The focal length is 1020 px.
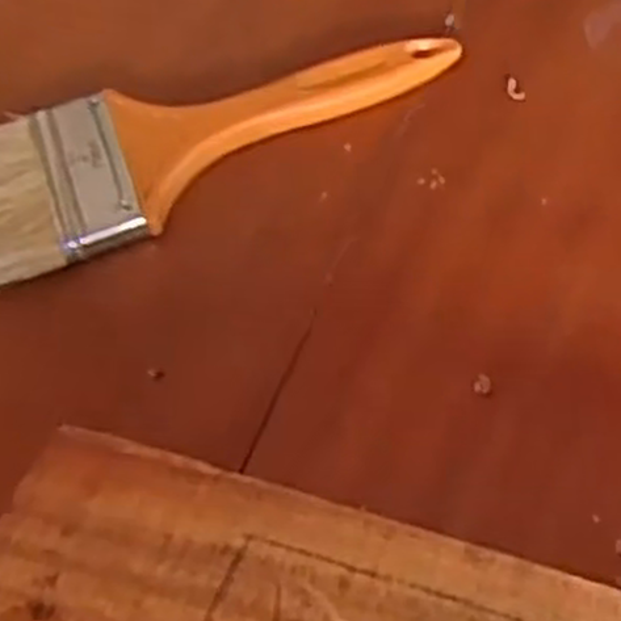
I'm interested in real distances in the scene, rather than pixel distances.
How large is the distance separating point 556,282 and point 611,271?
0.018 meters

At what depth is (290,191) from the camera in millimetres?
352

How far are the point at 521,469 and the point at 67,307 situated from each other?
0.505ft

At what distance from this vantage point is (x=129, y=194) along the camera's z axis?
1.152ft

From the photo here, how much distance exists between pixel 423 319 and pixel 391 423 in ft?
0.118

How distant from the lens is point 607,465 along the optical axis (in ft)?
0.920

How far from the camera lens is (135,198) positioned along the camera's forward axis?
35.0cm

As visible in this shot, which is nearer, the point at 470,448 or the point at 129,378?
the point at 470,448

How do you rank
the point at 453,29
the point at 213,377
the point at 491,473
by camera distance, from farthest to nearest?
the point at 453,29, the point at 213,377, the point at 491,473

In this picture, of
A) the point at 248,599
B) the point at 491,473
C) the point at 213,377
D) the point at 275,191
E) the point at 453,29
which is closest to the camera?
the point at 248,599

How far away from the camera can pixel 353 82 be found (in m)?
0.367

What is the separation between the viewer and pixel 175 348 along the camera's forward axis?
0.325m

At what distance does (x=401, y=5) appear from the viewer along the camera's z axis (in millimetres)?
407

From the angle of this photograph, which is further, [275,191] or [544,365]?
[275,191]

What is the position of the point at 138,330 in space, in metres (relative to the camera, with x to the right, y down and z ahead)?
(-0.053, 0.006, 0.331)

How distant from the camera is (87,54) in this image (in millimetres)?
413

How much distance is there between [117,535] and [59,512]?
1.6 cm

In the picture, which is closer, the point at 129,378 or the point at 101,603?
the point at 101,603

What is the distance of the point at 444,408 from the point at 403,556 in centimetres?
7.3

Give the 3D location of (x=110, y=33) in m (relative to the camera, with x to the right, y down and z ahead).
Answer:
(-0.081, -0.113, 0.418)

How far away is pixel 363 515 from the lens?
0.241 m

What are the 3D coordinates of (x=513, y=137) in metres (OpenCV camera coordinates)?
(0.073, -0.062, 0.353)

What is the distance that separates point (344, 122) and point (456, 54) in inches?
1.99
